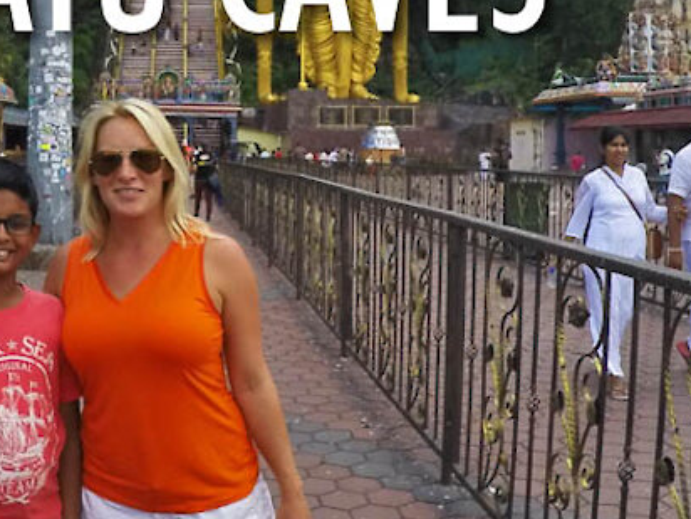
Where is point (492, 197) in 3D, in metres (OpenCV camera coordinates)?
(1.71, -0.76, 12.81)

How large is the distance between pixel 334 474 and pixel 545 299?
5.15m

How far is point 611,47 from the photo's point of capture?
141 feet

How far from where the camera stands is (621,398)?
6135 millimetres

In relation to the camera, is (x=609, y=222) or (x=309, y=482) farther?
(x=609, y=222)

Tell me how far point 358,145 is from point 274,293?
1691 cm

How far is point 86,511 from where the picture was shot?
2134 millimetres

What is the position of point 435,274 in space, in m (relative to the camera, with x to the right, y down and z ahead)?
(0.44, 0.07, 5.49)

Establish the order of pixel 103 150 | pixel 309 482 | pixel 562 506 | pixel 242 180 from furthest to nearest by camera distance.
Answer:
pixel 242 180, pixel 309 482, pixel 562 506, pixel 103 150

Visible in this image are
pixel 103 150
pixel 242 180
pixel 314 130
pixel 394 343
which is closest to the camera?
pixel 103 150

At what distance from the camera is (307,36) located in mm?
28188

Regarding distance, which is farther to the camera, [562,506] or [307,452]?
[307,452]

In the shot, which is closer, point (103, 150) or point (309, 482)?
point (103, 150)

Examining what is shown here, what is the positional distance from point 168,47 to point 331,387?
33570 millimetres

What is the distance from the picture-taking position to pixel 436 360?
5.30 meters

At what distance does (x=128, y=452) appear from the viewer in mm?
2056

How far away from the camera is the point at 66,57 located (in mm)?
9517

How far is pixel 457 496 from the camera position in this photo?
14.9ft

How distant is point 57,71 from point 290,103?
709 inches

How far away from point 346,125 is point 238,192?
1069cm

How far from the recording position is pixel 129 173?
200cm

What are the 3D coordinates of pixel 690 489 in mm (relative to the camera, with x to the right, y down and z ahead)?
(896, 605, 2934)

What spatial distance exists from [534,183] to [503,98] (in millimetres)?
28727
